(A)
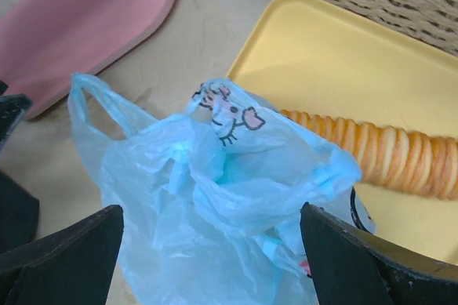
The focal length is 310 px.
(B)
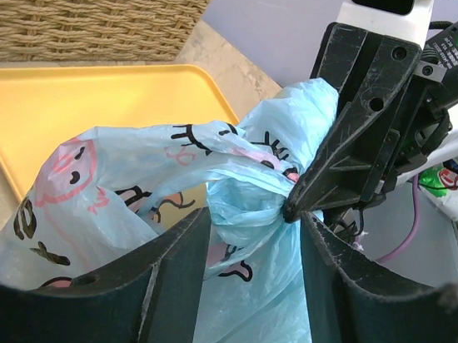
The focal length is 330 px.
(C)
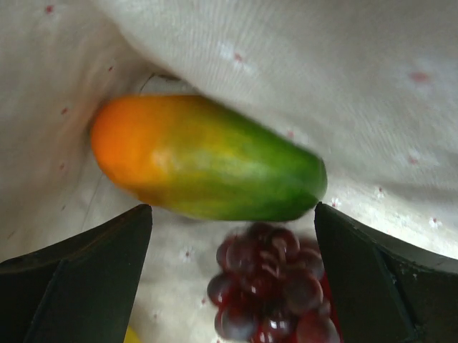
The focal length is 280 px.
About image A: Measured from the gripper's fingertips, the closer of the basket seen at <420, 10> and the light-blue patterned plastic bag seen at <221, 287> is the light-blue patterned plastic bag.
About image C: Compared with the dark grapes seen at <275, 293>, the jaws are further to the left in the image.
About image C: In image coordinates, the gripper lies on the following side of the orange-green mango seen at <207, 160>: right.
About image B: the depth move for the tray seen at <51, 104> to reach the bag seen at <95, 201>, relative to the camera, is closer
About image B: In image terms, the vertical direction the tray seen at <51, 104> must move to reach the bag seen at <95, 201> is down.
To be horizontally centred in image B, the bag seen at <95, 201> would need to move right.
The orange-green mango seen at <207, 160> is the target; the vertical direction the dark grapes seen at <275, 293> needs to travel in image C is up.
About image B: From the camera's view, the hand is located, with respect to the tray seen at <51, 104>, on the right.
